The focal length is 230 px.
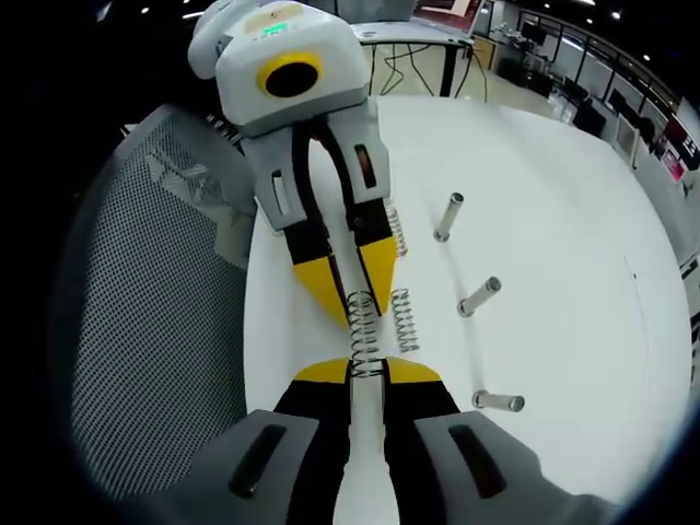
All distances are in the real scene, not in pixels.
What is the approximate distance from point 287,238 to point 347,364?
76 mm

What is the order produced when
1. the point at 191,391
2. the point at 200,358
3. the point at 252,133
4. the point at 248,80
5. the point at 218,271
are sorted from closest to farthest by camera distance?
1. the point at 248,80
2. the point at 252,133
3. the point at 191,391
4. the point at 200,358
5. the point at 218,271

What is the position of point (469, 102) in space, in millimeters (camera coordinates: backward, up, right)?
(-402, 364, 257)

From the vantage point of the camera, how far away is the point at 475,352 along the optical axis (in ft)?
0.55

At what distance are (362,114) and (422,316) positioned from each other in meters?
0.16

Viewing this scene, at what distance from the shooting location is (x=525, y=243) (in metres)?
0.22

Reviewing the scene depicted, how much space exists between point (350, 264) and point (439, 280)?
0.275 ft

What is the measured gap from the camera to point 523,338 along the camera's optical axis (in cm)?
16.9

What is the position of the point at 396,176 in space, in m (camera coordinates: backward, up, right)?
(-0.273, 0.102, 0.046)

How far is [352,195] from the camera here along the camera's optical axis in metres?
0.13

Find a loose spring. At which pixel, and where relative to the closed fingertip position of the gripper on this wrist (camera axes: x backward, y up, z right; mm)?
(406, 318), offset (-63, 11, 36)

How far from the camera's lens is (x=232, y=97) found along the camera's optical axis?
71 mm

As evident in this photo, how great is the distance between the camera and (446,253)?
0.713ft

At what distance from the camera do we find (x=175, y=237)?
0.546 feet

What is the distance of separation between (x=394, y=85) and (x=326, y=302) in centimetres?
165.5

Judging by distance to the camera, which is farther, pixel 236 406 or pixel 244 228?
pixel 244 228

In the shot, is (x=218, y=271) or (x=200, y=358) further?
(x=218, y=271)

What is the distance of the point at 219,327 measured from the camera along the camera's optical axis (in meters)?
0.19
